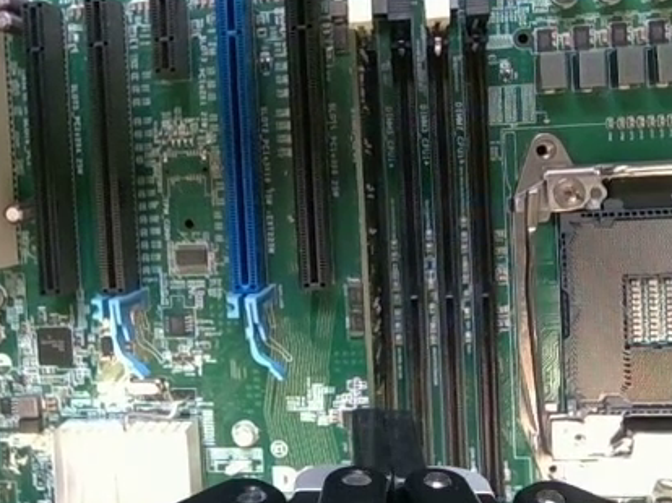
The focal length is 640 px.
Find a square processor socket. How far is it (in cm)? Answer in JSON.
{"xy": [651, 278], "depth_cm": 18.0}
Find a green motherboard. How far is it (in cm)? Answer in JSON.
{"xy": [482, 65], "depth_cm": 18.0}
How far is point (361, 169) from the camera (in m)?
0.182
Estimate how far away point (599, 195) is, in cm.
18.0
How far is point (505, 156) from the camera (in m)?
0.185
